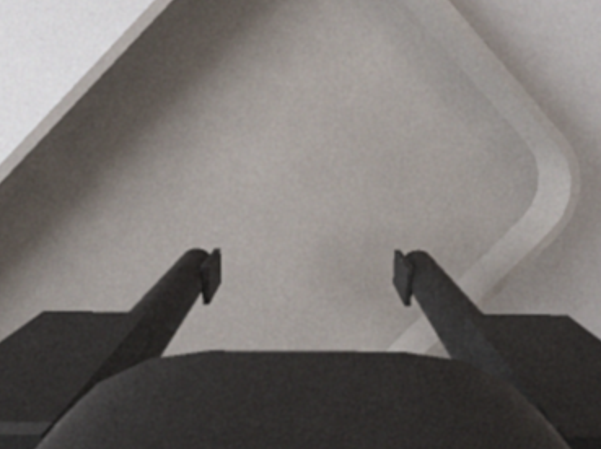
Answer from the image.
Q: To grab the tray at [251, 152], do I steer left or right?
A: left
Q: lateral offset of the surface at [311, 26] from the gripper fingers (centimetres)?
A: right 0.2 cm
Q: Up-down offset from the TCP line to the tray at [251, 152], per the wrist camera (centimetres)?
A: up 3.9 cm
Q: if the hand moves 2 cm straight ahead, does it still fall short of the tray at [251, 152]
Answer yes or no.
A: yes
